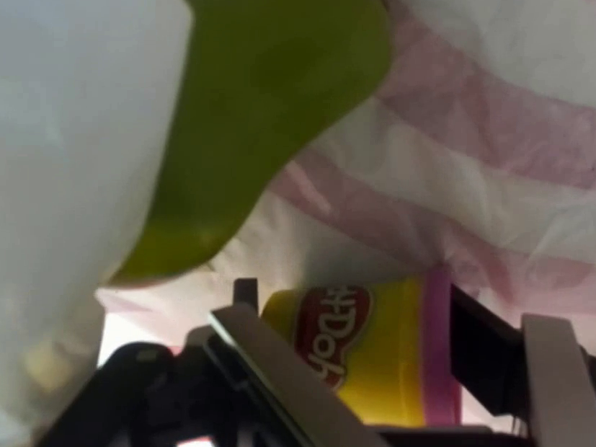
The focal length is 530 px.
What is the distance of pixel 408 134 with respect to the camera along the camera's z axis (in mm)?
141

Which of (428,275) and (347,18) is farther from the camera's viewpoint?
(428,275)

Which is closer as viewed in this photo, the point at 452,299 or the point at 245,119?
the point at 245,119

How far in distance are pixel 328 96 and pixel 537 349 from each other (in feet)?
0.24

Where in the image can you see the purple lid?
[437,361]

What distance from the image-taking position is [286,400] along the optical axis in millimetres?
90

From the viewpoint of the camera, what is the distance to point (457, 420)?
0.452ft

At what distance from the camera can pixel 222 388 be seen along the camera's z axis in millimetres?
110

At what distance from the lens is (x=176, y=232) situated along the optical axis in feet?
0.35

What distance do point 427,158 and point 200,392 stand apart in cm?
8.3

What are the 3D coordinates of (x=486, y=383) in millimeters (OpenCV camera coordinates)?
(48, 41, 139)

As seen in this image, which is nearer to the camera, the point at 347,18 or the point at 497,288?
the point at 347,18

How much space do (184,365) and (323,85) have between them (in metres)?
0.07

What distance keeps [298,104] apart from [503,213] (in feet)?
0.22

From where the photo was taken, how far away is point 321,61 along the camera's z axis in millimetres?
110

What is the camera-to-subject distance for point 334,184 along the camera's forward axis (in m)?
0.15

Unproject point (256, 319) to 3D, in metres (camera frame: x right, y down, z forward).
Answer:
(-0.010, 0.023, 0.123)

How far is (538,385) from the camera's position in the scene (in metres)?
0.10
